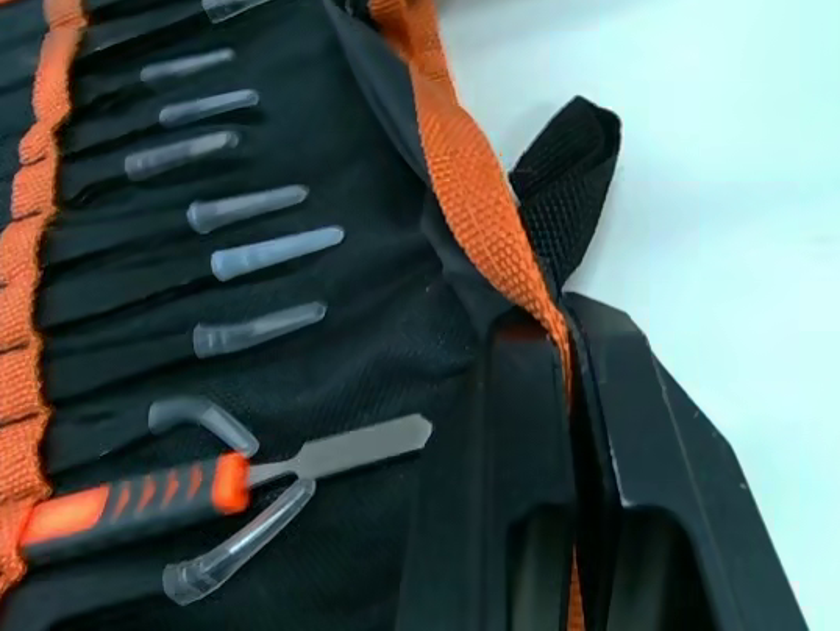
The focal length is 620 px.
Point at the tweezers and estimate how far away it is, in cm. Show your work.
Position in the image: (234, 202)
Edge pixels: (44, 247), (308, 191)
Size in the image = sqrt((308 - 44)^2 + (247 - 191)^2) = 270 px
True size: about 6.4 cm
Distance from the camera = focal length * true size / size in the image = 620 * 6.4 / 270 = 14.7 cm
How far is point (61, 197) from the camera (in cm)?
14.9
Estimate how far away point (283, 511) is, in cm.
10.5
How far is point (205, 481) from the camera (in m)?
0.108
